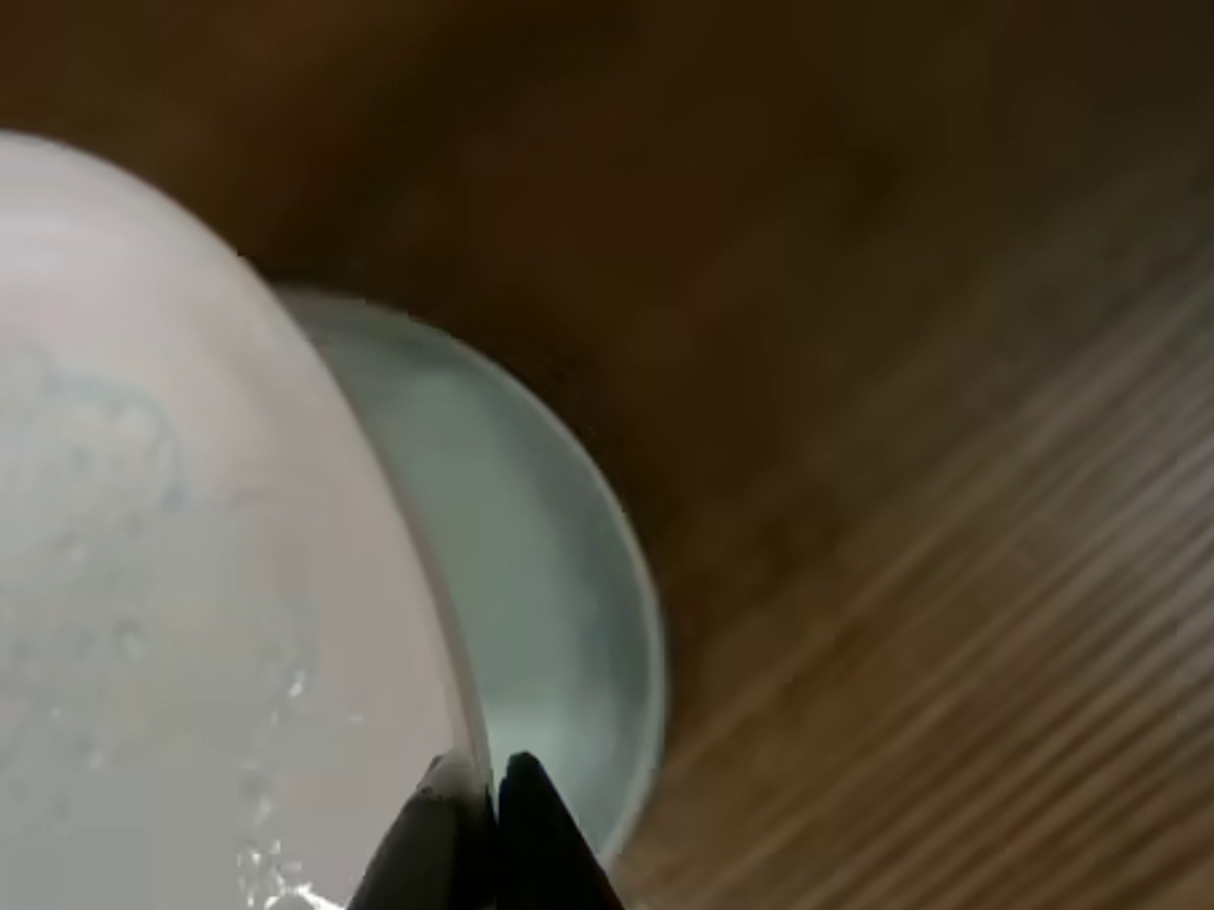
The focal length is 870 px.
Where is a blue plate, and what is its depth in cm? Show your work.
Location: (558, 615)
Edge pixels: (415, 322), (639, 812)
Size in the image = sqrt((639 - 415)^2 + (812 - 322)^2) = 539 px
Physical size: about 14.2 cm
Depth = focal length * physical size / size in the image = 870 * 14.2 / 539 = 22.9 cm
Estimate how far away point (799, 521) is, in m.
0.215
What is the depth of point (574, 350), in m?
0.218
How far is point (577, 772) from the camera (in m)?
0.232
